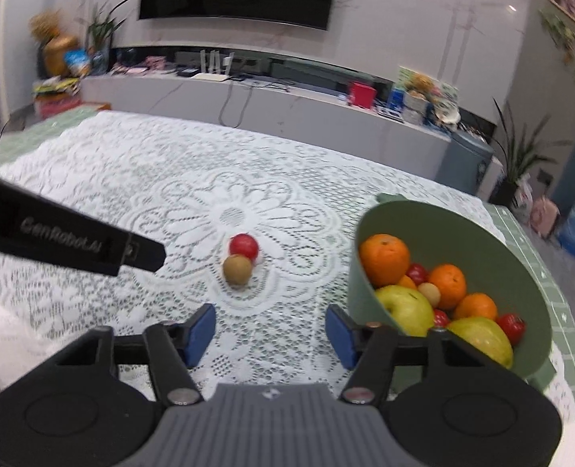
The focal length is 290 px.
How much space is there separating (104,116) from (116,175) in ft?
1.13

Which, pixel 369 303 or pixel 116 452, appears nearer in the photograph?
pixel 116 452

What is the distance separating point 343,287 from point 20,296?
31.6 centimetres

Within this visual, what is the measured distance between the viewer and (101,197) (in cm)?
32.6

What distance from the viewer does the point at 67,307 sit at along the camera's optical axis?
0.20 metres

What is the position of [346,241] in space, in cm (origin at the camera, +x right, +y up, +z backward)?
(6.8, -0.9, -34.1)

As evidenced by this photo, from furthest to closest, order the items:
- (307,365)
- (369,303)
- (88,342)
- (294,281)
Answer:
(294,281)
(307,365)
(369,303)
(88,342)

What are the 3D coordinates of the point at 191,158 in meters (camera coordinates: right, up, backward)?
(-0.151, 0.119, -0.448)

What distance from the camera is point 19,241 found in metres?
0.06

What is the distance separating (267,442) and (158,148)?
1.661 ft

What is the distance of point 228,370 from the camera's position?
0.20m

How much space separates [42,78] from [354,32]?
2.35m

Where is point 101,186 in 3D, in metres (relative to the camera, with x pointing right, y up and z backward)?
(-0.250, 0.065, -0.345)

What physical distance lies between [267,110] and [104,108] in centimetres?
110.1

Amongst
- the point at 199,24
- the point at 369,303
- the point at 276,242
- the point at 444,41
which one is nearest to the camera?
the point at 369,303

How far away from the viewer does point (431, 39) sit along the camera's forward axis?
4.369 feet

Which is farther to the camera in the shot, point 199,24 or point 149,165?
point 199,24

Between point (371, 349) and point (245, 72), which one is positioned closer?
point (371, 349)

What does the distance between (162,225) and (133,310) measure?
117mm

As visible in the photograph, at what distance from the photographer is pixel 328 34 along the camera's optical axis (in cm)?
144.1

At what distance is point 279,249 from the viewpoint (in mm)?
312

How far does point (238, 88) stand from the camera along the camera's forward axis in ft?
4.87

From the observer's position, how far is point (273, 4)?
1309mm
